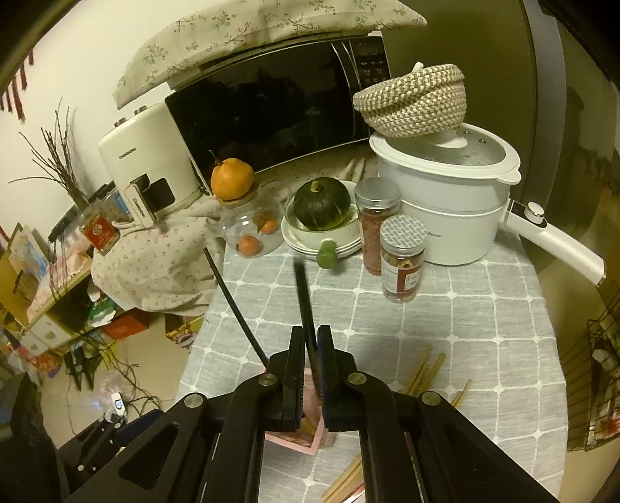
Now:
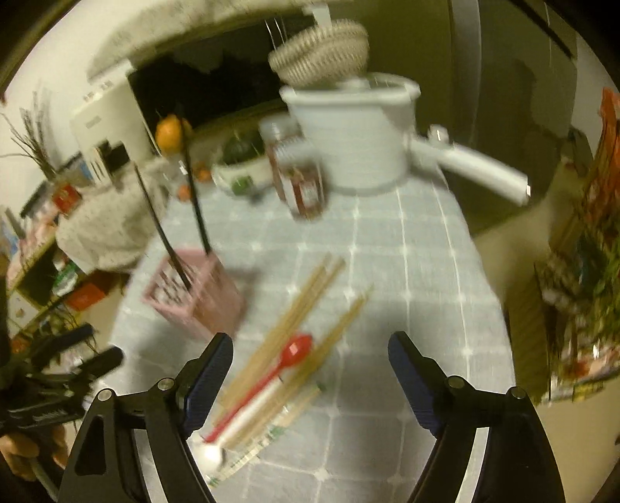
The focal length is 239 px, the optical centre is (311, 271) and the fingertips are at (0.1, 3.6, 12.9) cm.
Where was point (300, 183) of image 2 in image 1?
[407, 270]
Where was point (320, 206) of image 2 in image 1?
[417, 286]
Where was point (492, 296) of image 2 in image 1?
[562, 379]
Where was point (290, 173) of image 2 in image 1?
[397, 259]
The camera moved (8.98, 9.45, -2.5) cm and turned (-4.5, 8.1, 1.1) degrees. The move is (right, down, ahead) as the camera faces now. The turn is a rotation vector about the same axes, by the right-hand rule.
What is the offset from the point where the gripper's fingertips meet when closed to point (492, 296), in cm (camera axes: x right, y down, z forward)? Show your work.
In image 1: (562, 379)
Lens distortion: too large to triangulate
Depth ~ 24.5 cm
Right of the camera ~ 23.5 cm
Down from the camera ~ 3.3 cm
Offset = (right, down, depth) - fingertips = (23.5, 3.3, 24.5) - (0.1, 3.6, 12.9) = (23.4, -0.3, 11.6) cm
Between the fingers? no
